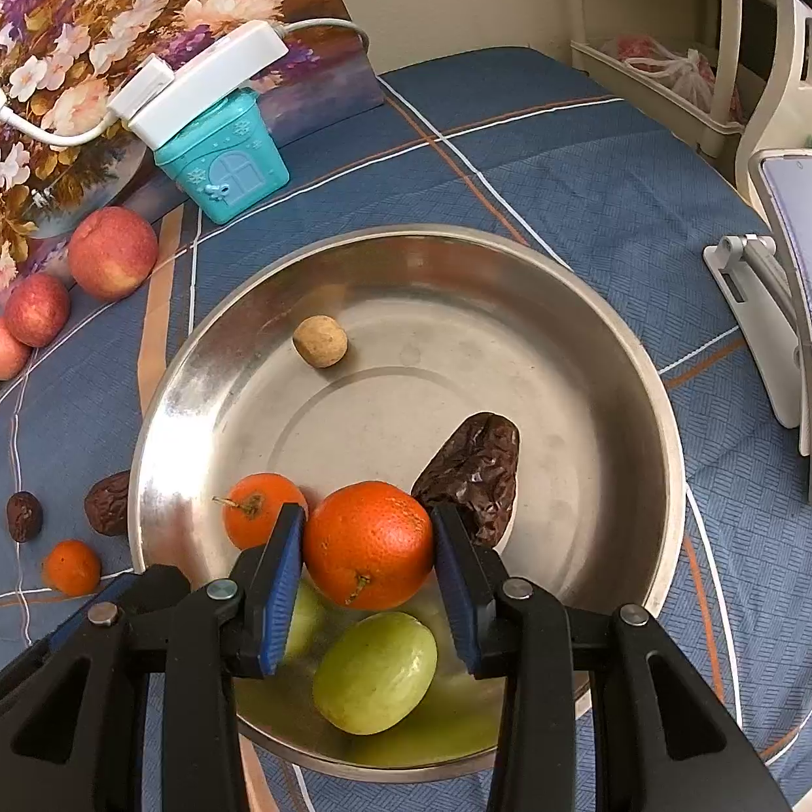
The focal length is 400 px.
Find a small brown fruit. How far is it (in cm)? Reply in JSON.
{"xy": [320, 341], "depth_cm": 18.0}
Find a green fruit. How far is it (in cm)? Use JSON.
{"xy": [378, 669], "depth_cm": 11.1}
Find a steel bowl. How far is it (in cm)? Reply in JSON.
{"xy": [458, 322], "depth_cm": 17.9}
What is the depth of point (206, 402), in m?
0.195
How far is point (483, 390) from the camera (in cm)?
16.8
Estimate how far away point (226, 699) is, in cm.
5.0
